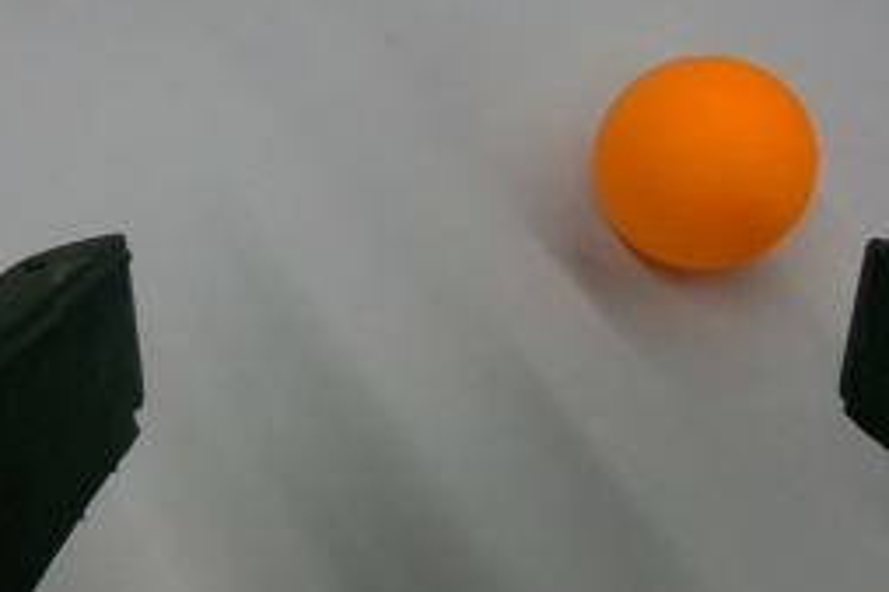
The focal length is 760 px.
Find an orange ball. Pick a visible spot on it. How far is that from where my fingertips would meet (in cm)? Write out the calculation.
Where the fingertips would meet: at (485, 278), depth ≈ 11.2 cm
Orange ball: at (708, 141), depth ≈ 12.6 cm
Ahead = object depth − fingertip depth = 12.6 − 11.2 = 1.4 cm
Right of the fingertips ≈ 3.8 cm
Down from the fingertips ≈ -2.2 cm
Distance = √(ahead² + right² + down²) = √(1.4² + 3.8² + (-2.2)²) = 4.6 cm
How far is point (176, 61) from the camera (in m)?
0.170
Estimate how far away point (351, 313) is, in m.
0.146
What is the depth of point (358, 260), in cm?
15.1
